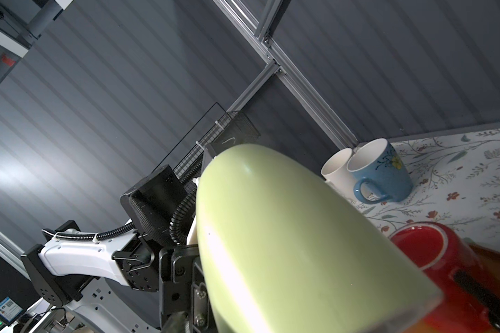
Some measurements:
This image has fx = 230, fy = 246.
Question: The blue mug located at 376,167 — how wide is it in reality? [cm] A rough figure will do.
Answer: 9 cm

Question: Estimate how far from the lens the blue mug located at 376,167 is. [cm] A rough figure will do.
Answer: 42 cm

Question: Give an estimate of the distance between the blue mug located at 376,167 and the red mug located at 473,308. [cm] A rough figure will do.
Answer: 24 cm

